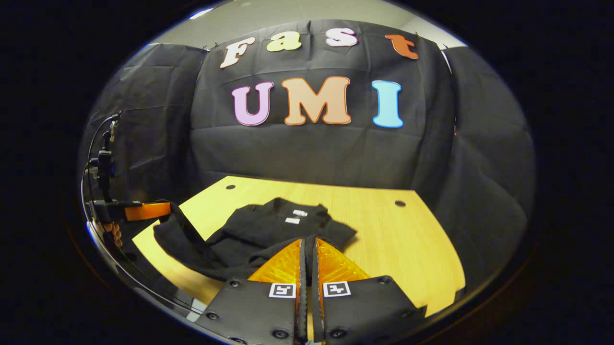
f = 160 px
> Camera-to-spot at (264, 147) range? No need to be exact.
851 mm
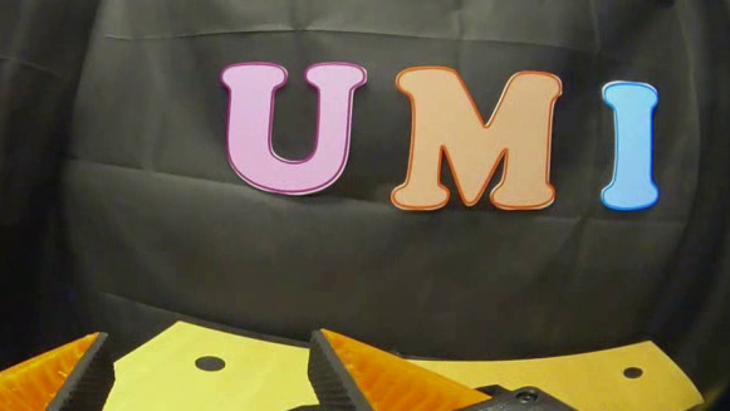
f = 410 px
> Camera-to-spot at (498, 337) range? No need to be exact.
748 mm
